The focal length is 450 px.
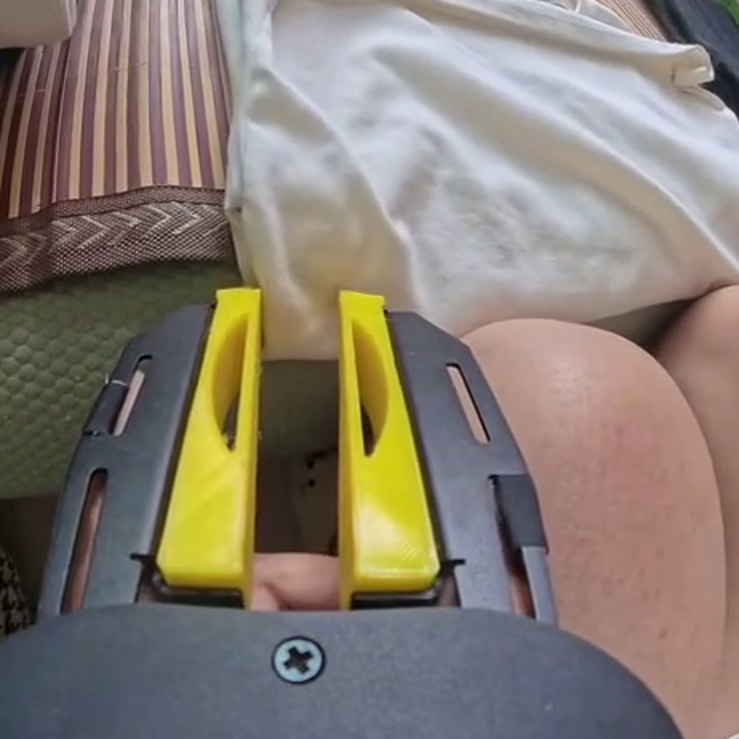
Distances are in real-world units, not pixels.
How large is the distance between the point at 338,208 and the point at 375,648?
0.15 metres

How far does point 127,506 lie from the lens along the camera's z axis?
0.217ft

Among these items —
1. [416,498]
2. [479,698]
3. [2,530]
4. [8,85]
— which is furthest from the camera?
[2,530]

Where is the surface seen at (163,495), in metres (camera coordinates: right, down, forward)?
(-0.034, 0.022, 0.069)

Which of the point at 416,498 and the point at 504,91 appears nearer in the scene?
the point at 416,498

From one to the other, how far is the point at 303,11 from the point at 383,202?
0.14 metres

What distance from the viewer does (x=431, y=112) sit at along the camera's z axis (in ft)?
0.73

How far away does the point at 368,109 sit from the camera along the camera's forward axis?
0.21 meters

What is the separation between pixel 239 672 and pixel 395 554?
31mm

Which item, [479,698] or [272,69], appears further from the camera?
[272,69]

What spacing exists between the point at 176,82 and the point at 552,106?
24.6cm

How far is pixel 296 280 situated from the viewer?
0.17 m

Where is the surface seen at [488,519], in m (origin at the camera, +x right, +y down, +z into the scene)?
(0.021, 0.026, 0.076)

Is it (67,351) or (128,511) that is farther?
(67,351)

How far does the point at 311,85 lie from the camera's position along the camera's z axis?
196 mm

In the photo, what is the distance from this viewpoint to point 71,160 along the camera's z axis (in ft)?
0.49

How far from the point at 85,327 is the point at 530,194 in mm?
234

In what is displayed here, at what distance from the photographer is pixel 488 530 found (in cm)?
7.4

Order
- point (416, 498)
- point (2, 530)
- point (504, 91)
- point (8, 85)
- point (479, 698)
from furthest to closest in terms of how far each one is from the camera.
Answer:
1. point (2, 530)
2. point (504, 91)
3. point (8, 85)
4. point (416, 498)
5. point (479, 698)

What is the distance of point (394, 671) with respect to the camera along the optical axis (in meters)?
0.05

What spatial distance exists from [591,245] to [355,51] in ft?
0.58

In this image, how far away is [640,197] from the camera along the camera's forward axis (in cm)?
27.2

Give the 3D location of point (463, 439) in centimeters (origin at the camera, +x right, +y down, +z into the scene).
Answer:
(1.8, 1.4, 8.7)
